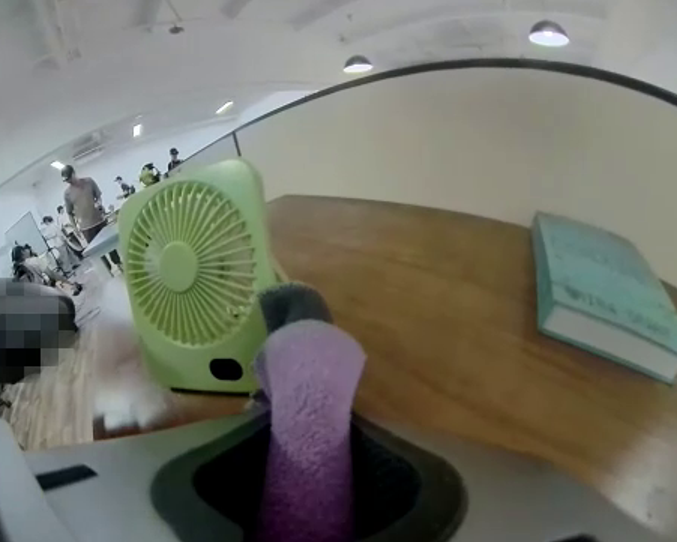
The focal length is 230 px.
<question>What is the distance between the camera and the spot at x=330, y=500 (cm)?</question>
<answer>around 5.9 cm</answer>
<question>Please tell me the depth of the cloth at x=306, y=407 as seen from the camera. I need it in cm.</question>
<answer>around 7.6 cm</answer>
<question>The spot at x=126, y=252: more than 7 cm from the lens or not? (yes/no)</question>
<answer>yes</answer>
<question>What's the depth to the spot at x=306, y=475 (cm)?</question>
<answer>around 6.2 cm</answer>
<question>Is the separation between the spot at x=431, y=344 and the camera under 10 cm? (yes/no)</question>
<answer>no</answer>
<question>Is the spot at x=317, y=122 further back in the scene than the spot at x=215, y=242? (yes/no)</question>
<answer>yes</answer>
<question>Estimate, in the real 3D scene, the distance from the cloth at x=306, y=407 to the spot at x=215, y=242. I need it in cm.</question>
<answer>around 11.3 cm</answer>
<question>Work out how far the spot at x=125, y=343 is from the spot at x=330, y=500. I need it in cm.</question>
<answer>around 30.8 cm</answer>
